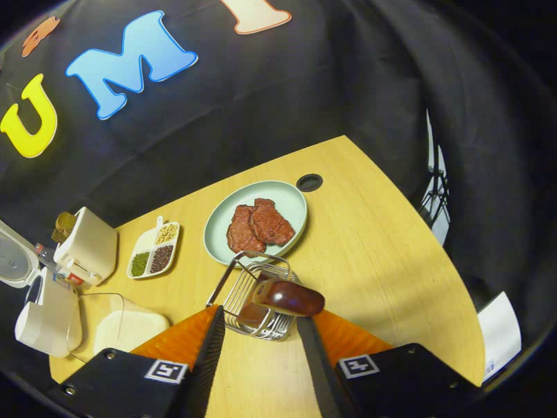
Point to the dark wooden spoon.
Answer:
[289, 297]

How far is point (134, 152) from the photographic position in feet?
1.779

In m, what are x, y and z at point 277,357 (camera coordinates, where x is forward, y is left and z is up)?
(0.221, -0.004, -0.210)

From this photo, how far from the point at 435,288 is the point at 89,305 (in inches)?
29.32

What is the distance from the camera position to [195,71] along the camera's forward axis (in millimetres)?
439

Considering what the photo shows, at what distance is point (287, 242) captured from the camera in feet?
1.113

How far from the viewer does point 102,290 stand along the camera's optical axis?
419 millimetres

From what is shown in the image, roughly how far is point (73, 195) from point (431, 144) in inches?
48.62

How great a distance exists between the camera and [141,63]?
0.378 m

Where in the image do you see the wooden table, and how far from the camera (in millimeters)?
(385,273), 265 millimeters

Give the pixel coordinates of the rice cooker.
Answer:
(49, 317)

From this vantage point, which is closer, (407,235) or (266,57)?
(407,235)

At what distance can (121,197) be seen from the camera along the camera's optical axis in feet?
2.038

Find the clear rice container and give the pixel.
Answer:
[120, 324]

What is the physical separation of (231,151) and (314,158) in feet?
0.826

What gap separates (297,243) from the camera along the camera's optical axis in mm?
352

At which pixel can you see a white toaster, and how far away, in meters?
(89, 248), 0.393 meters

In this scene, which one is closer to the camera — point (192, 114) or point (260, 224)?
point (260, 224)

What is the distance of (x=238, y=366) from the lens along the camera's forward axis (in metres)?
0.220

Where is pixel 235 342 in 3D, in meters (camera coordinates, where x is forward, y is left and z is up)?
(0.249, 0.055, -0.207)

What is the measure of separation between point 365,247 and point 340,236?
0.147ft

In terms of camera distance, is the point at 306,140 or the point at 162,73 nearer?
the point at 162,73

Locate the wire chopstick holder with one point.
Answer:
(244, 307)
